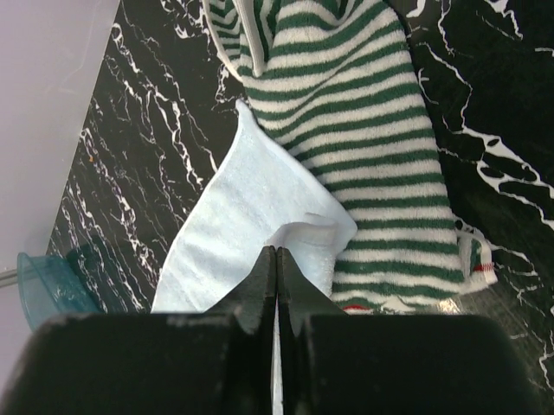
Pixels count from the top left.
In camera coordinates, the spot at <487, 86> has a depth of 8 inches.
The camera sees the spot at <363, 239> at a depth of 10 inches.
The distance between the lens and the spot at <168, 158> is 18 inches.
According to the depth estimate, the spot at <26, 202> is 28 inches from the camera.
